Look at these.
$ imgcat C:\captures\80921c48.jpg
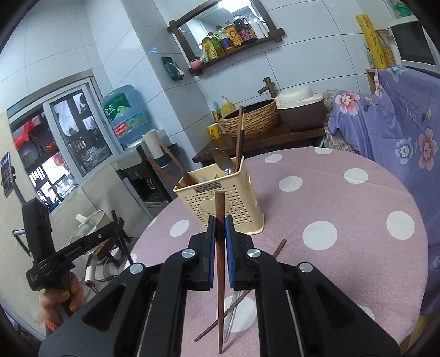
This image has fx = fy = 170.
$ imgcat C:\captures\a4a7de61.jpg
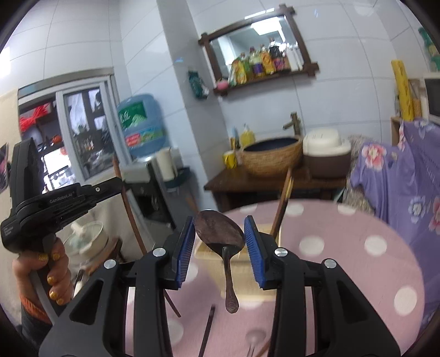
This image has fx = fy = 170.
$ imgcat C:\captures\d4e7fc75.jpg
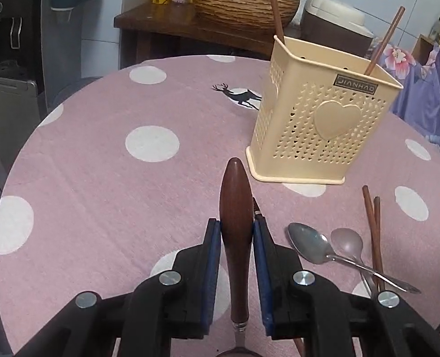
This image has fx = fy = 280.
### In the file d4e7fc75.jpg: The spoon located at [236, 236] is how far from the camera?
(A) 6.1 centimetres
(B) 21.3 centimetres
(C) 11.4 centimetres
(C) 11.4 centimetres

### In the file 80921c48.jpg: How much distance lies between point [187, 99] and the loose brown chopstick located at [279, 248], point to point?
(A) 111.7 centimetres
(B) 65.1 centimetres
(A) 111.7 centimetres

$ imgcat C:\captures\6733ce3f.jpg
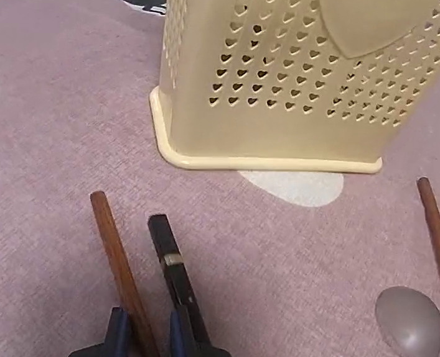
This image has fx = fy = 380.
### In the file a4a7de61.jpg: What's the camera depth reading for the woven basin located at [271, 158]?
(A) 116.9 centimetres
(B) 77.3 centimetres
(B) 77.3 centimetres

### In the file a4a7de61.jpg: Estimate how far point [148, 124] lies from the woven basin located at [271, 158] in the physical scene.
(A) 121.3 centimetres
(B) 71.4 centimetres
(B) 71.4 centimetres

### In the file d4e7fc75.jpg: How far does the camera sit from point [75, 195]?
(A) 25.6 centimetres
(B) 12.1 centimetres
(A) 25.6 centimetres

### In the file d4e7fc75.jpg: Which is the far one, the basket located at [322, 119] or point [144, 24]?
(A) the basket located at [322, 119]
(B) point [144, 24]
(B) point [144, 24]

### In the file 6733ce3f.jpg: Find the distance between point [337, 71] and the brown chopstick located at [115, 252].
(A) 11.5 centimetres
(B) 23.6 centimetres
(A) 11.5 centimetres

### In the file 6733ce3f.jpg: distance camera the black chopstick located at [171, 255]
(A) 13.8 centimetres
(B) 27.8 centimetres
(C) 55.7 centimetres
(A) 13.8 centimetres

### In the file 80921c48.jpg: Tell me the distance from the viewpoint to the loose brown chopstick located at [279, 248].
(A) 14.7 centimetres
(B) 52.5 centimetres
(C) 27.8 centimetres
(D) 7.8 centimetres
(C) 27.8 centimetres

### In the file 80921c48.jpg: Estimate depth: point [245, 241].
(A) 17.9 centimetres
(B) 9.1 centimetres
(B) 9.1 centimetres

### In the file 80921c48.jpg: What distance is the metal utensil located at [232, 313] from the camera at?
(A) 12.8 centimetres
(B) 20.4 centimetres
(B) 20.4 centimetres

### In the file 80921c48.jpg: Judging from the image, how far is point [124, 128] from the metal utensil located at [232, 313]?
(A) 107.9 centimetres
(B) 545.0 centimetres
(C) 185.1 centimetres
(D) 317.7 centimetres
(A) 107.9 centimetres

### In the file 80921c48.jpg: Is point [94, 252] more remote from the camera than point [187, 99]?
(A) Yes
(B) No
(B) No

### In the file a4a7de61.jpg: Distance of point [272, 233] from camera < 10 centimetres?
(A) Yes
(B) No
(B) No

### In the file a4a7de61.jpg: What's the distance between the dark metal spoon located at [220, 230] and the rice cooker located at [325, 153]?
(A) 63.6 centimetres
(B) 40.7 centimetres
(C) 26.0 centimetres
(A) 63.6 centimetres

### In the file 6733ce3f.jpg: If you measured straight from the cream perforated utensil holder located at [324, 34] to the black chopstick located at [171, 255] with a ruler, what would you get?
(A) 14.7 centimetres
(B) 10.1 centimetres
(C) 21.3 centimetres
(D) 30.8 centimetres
(B) 10.1 centimetres

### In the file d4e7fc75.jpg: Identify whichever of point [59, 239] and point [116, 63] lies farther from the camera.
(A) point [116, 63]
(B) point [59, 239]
(A) point [116, 63]

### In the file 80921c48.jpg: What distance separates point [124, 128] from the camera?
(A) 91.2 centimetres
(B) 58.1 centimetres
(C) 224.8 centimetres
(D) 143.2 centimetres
(A) 91.2 centimetres

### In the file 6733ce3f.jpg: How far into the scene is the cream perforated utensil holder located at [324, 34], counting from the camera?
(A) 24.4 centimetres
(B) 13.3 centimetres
(B) 13.3 centimetres

